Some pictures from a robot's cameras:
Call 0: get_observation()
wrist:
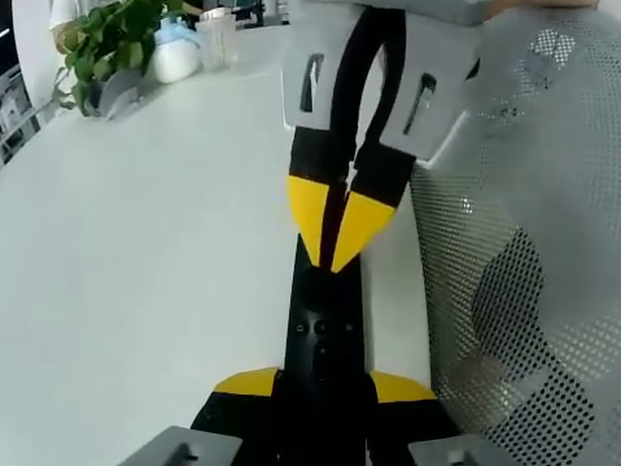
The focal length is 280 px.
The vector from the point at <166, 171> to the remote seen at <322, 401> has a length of 24.9 centimeters.
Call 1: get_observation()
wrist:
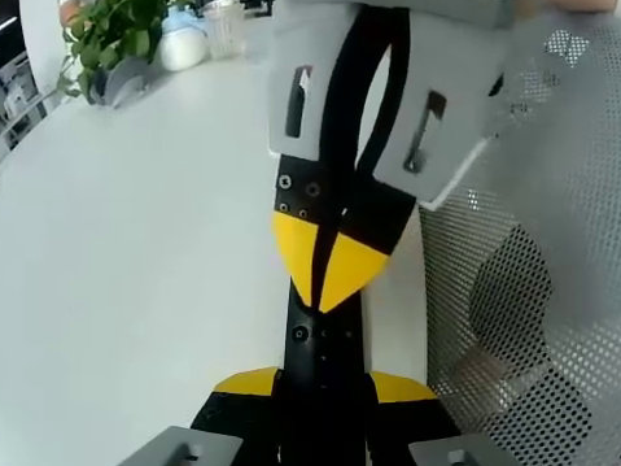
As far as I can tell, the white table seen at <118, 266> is 16.9 centimeters from the camera.
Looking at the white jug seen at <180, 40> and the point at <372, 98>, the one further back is the white jug seen at <180, 40>.
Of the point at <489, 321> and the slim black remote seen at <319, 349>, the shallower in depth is the slim black remote seen at <319, 349>.
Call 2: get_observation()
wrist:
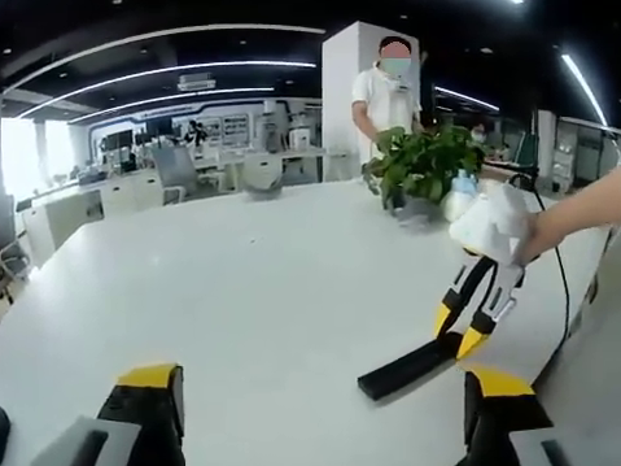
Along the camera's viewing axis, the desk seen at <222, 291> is 45.6 centimeters out.
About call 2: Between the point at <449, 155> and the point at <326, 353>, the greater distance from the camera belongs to the point at <449, 155>.
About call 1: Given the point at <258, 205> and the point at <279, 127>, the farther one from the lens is the point at <258, 205>.
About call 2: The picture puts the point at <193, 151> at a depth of 301.6 centimeters.
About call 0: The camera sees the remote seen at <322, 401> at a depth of 9.8 centimeters.
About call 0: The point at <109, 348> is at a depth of 13.0 centimeters.
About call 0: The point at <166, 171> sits 24.6 centimeters from the camera.
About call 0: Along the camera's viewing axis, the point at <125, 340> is 13.5 centimeters out.
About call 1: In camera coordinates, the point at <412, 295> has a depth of 14.8 centimeters.
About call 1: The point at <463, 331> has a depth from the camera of 14.0 centimeters.
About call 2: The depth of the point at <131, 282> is 47.8 centimeters.
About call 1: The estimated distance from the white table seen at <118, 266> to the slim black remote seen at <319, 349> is 16.1 centimeters.
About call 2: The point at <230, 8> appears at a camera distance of 233.0 centimeters.
